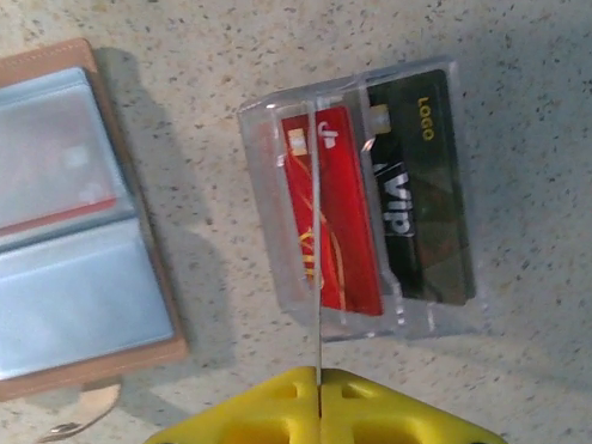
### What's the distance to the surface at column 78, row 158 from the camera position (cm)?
21.5cm.

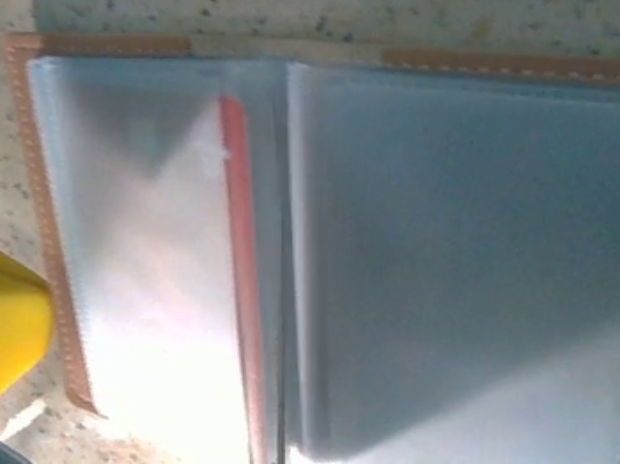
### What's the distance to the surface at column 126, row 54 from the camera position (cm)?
14.6cm.

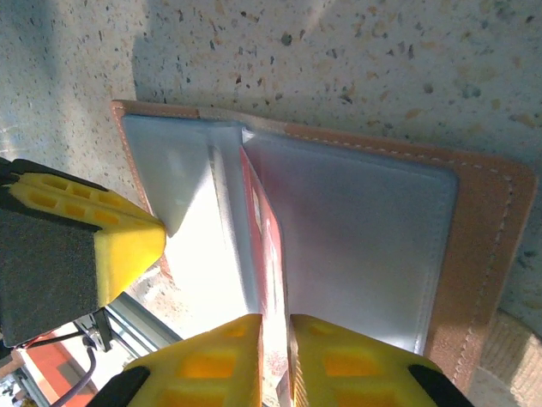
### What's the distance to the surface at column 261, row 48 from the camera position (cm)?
10.1cm.

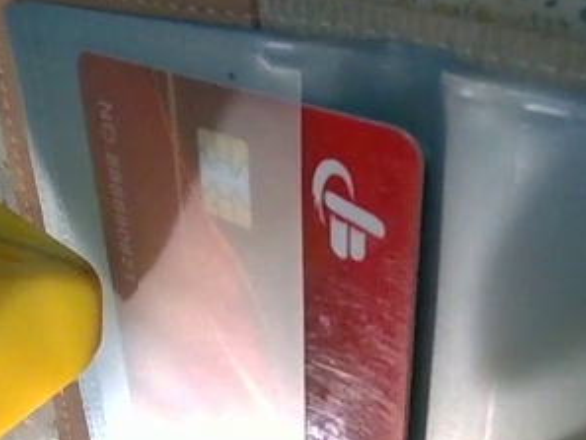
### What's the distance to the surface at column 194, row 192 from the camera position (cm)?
9.8cm.

